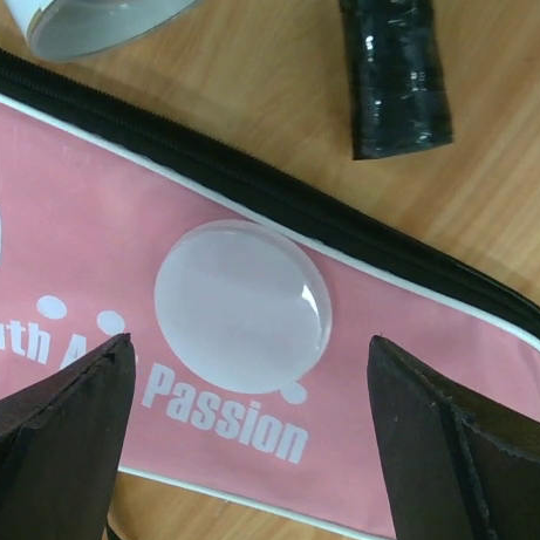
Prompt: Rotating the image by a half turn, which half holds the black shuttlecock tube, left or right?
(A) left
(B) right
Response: A

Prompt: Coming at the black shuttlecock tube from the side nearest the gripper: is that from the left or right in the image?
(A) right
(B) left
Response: B

